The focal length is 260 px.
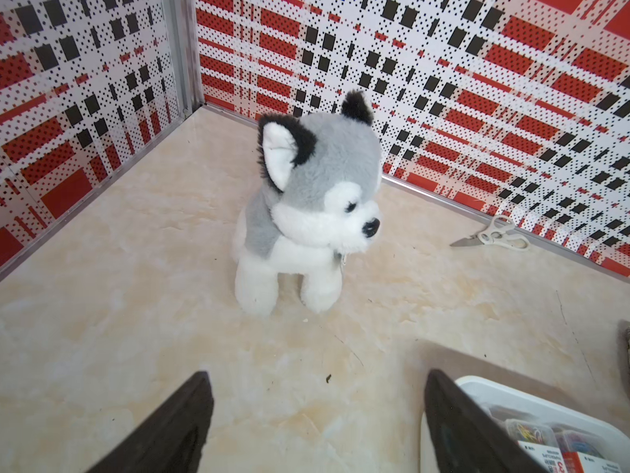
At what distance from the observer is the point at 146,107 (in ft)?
1.555

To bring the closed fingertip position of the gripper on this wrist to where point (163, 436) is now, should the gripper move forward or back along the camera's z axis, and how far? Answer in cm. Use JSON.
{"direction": "back", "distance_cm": 2.7}

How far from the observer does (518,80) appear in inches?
16.57

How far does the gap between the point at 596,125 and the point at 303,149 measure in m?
0.548

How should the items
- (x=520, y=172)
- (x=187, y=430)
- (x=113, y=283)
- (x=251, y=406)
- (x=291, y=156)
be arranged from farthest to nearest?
(x=520, y=172) → (x=113, y=283) → (x=251, y=406) → (x=291, y=156) → (x=187, y=430)

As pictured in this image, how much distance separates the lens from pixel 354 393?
307 mm

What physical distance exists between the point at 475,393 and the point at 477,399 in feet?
0.055

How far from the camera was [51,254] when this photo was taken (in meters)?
0.314

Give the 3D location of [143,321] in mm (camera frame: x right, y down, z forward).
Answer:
(-192, 89, 298)

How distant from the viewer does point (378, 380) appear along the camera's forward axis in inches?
12.69

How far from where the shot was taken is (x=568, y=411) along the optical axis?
0.952 ft

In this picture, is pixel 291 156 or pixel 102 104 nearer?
pixel 291 156

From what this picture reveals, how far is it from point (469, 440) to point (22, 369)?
1.216 ft

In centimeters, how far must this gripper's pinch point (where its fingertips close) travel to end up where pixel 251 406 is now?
22.5

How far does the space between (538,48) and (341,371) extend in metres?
0.510

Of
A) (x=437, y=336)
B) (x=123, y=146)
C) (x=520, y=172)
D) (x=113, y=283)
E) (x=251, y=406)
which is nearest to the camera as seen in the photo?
(x=251, y=406)

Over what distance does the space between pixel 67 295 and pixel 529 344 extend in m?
0.618

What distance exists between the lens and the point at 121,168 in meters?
0.463

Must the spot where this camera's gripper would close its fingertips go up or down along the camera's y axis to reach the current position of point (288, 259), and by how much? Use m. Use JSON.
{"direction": "up", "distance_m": 0.028}

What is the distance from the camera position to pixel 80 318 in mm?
286

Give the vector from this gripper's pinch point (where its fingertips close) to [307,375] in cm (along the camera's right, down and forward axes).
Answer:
(-0.9, 9.9, 21.0)

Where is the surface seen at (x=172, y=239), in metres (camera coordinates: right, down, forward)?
(-0.193, 0.003, 0.361)

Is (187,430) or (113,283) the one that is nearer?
(187,430)

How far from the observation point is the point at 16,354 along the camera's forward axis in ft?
0.842

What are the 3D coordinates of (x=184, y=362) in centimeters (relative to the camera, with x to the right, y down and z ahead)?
(-13.9, 12.6, 28.5)

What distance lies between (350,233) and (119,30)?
433 mm

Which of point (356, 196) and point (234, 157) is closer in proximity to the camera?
point (356, 196)
